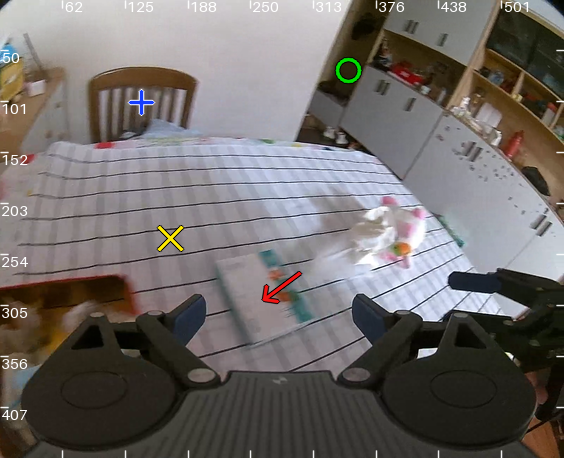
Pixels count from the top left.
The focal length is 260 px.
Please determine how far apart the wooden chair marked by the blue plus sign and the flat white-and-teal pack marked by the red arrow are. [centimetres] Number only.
102.9

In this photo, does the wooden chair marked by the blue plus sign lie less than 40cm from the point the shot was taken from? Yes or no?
No

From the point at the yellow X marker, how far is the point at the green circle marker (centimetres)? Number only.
313.1

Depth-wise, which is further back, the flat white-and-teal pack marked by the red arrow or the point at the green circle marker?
point at the green circle marker

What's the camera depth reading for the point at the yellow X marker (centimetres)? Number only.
35.0

